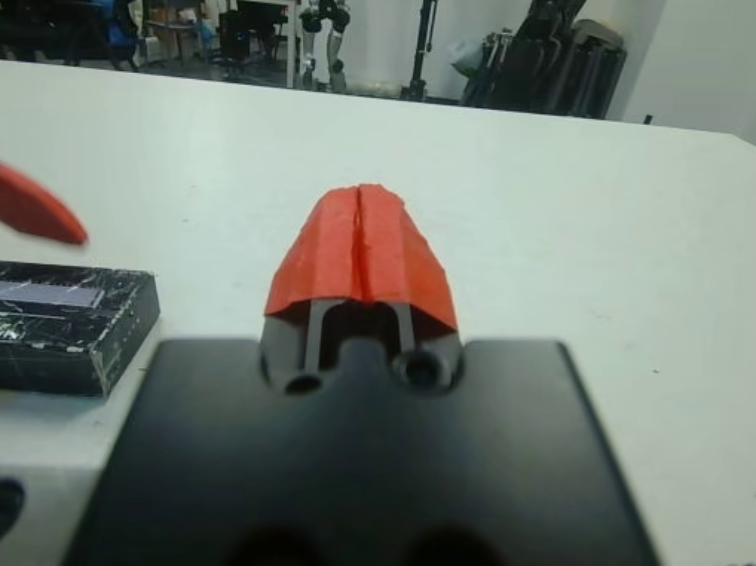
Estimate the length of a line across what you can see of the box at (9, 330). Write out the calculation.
Real size ≈ 5.5 cm
Endpoints: (5, 388), (15, 263)
Size in pixels = √((15 - 5)² + (388 - 263)²) = 125 px
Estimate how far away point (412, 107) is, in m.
0.650
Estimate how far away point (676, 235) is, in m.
0.372
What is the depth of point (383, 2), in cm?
291.7
